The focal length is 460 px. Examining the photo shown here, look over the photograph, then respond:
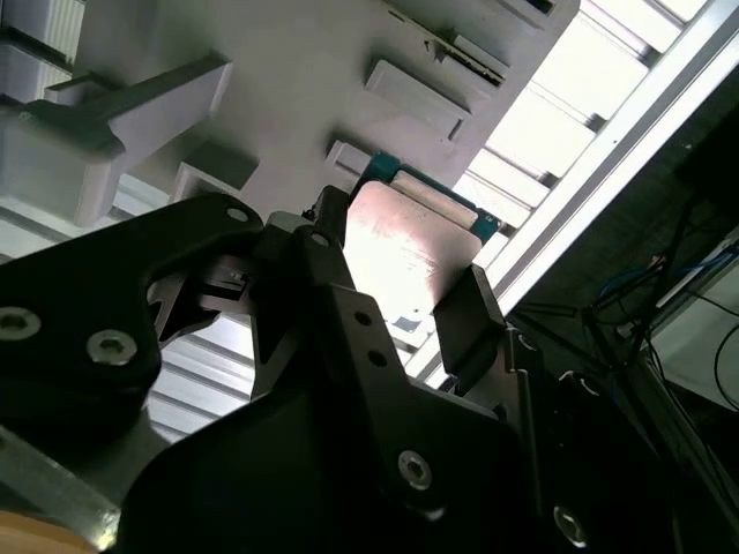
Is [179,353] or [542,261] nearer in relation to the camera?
[542,261]

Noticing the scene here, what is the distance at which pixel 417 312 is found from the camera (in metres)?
0.160

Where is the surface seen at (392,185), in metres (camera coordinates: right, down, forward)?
(0.007, -0.026, 0.136)

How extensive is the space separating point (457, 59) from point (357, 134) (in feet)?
0.223

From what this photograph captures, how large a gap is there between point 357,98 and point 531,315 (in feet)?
3.733

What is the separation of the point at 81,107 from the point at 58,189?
0.091 ft

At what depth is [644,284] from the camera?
45.92 inches

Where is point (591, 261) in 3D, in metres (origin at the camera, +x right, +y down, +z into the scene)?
(0.619, -0.033, 1.260)

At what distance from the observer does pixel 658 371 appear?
102.1 centimetres

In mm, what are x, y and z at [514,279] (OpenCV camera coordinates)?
(101, 5, 316)

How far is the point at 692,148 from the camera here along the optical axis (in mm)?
1079

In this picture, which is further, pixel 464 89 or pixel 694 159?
pixel 694 159

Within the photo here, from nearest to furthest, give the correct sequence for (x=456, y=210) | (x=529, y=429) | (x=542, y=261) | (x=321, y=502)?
(x=321, y=502), (x=529, y=429), (x=456, y=210), (x=542, y=261)

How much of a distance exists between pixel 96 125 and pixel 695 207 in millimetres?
1364

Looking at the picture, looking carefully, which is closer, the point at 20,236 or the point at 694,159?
the point at 20,236

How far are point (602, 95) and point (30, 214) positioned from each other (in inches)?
14.39

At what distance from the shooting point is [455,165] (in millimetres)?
267

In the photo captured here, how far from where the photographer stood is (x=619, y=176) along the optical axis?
272mm

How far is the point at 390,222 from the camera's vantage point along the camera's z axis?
14.0cm

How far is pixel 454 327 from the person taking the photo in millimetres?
145

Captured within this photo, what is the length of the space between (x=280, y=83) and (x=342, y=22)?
4.6cm

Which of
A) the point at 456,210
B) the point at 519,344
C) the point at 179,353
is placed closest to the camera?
the point at 519,344

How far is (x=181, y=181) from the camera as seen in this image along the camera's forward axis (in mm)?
239
